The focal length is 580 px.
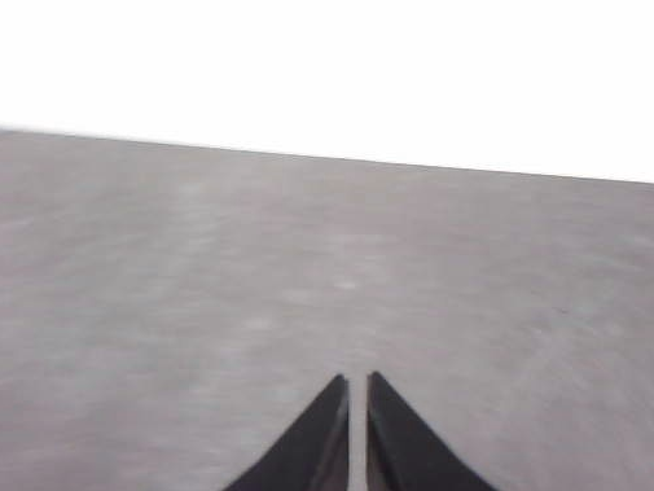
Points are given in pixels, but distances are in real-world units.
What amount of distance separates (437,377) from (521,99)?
40.8 cm

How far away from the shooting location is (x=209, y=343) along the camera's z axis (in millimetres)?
453

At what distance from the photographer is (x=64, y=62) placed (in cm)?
74.5

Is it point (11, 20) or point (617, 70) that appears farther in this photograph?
point (11, 20)

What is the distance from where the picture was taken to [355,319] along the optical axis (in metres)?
0.485

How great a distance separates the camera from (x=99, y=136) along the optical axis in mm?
784

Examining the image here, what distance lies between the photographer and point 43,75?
75.7 cm

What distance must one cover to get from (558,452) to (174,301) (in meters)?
0.317

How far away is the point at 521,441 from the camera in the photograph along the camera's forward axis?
0.384 metres

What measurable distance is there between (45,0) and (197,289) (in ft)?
1.443

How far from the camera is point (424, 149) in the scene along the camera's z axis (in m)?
0.741

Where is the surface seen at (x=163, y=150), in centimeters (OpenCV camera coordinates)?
(-20.6, -12.0, 75.2)

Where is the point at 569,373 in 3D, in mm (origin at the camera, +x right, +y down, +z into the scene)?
(185, 98, 438)

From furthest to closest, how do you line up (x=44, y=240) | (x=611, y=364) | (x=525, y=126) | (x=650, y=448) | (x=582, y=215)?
(x=525, y=126), (x=582, y=215), (x=44, y=240), (x=611, y=364), (x=650, y=448)

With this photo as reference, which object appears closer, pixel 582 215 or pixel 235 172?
pixel 582 215

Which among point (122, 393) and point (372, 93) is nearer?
point (122, 393)

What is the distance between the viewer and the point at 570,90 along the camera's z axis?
2.233ft

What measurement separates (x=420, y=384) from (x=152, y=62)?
1.730 feet

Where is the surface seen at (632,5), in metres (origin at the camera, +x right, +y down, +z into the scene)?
(0.333, -0.261, 0.628)

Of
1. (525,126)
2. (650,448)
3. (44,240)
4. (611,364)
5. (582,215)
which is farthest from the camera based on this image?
(525,126)

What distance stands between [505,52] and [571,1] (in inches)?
3.30

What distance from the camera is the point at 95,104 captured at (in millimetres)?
767

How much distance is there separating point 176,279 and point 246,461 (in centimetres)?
20.8
